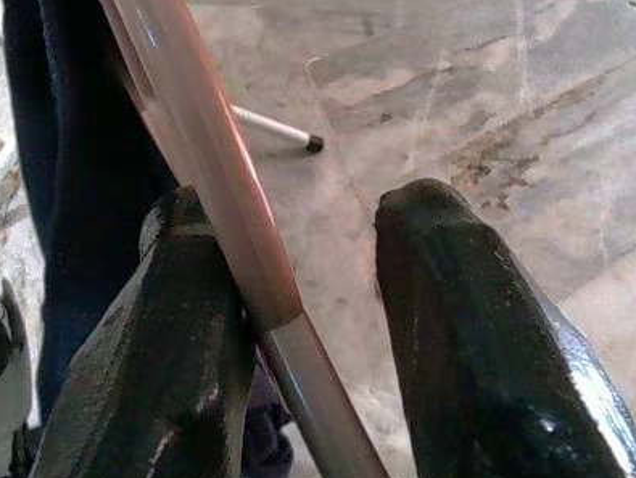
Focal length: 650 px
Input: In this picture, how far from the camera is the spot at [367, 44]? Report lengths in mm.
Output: 1301 millimeters
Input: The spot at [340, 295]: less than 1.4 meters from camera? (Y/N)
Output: Y
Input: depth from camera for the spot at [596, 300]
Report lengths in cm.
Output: 101.7 centimeters
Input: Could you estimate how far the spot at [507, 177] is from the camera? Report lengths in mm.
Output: 1136 millimeters
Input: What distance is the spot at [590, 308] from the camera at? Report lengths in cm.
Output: 100.9 centimeters
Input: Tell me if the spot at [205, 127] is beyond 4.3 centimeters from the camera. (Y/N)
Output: Y
